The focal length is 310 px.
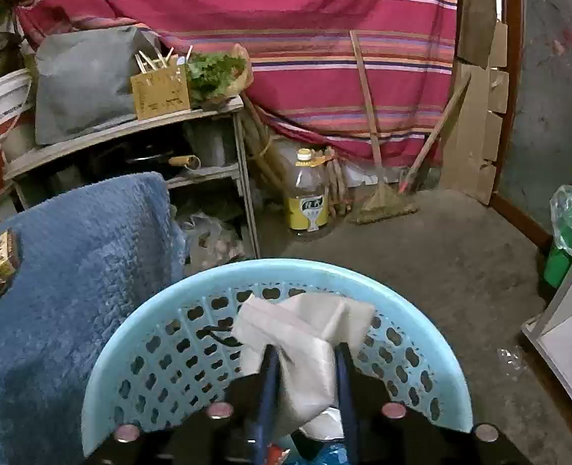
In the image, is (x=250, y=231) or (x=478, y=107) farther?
(x=478, y=107)

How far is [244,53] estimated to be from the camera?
2.955 feet

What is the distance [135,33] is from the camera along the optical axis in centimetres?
66.0

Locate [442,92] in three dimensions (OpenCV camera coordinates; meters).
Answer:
(0.721, -0.686, 1.228)

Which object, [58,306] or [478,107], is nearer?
[58,306]

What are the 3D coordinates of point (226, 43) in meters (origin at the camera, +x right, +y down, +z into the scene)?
(-0.226, -0.709, 0.983)

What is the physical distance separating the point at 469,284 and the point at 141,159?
1.10 meters

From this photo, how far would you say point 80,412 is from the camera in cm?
14.7

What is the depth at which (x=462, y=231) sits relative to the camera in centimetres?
117.5

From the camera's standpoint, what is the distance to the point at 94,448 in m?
0.12

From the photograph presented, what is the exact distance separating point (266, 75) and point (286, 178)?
428 mm

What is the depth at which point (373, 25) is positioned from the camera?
1.06 m

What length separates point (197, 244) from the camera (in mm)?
1014

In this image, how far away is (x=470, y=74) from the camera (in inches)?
46.40

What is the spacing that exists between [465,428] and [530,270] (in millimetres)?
1179

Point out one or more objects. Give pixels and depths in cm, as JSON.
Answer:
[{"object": "green bin", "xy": [564, 242], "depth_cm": 58.9}, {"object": "crumpled white bag", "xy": [303, 337], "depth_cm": 11.0}, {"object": "light blue plastic basket", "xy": [142, 358], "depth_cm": 21.1}]

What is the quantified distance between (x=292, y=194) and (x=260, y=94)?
1.404 ft
